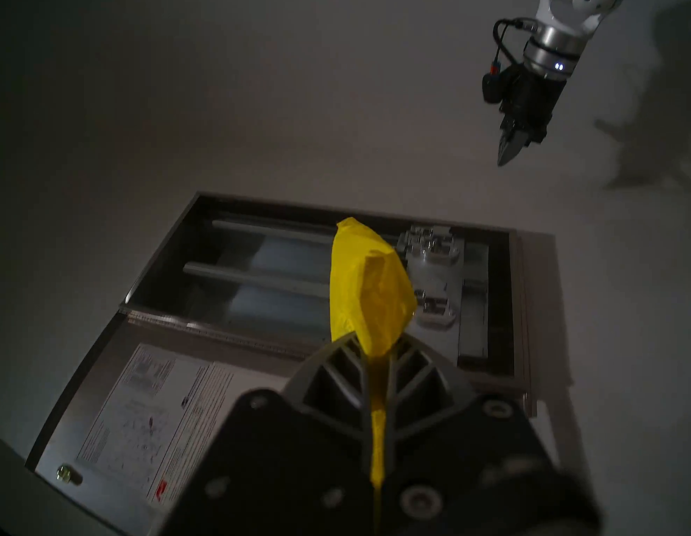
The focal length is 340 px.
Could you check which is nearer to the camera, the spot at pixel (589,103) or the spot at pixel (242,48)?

The spot at pixel (589,103)

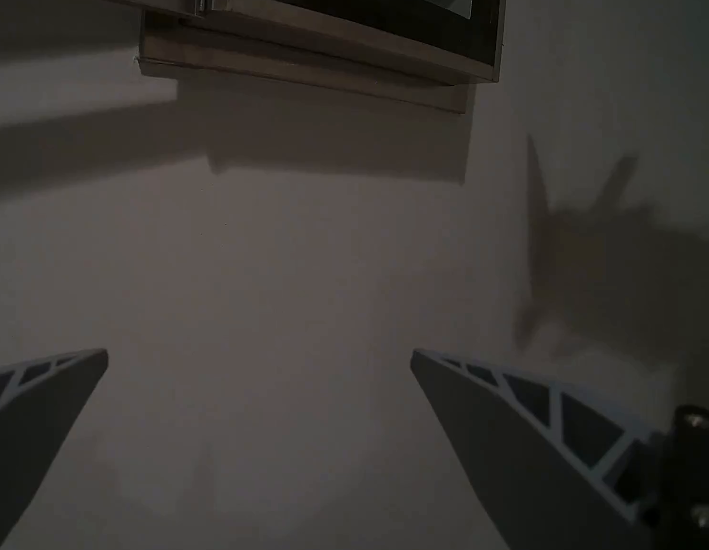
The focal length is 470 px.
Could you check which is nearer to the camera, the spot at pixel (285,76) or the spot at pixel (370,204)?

The spot at pixel (285,76)

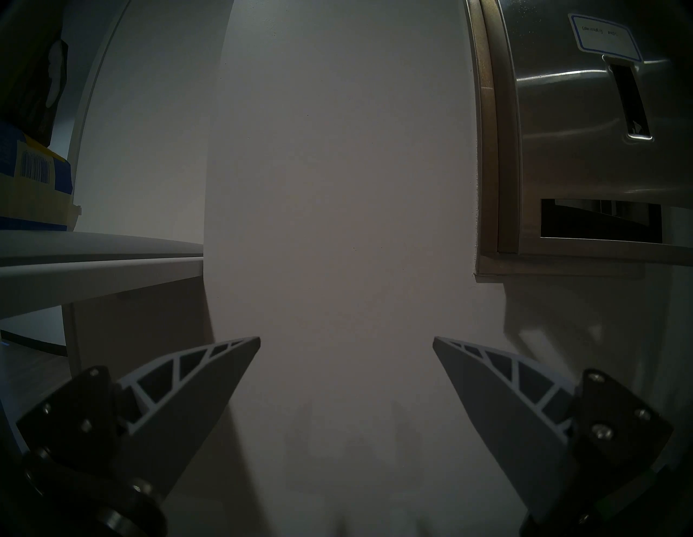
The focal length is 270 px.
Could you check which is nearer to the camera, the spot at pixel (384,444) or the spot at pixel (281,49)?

The spot at pixel (281,49)

